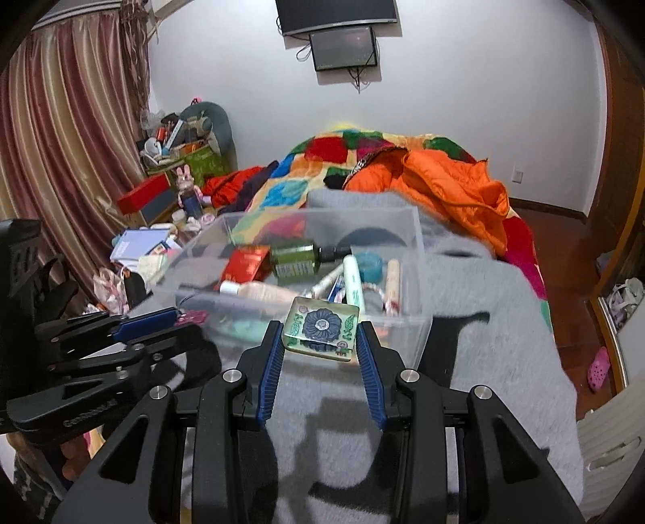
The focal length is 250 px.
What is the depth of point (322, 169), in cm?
75.7
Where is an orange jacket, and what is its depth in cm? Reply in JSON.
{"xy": [453, 190], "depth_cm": 40.5}
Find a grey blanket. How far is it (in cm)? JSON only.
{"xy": [321, 462], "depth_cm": 13.0}
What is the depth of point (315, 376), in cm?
19.1
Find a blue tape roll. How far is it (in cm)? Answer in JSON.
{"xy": [370, 264], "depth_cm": 26.9}
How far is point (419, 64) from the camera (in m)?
1.064
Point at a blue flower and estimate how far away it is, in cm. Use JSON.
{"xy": [323, 324], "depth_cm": 12.1}
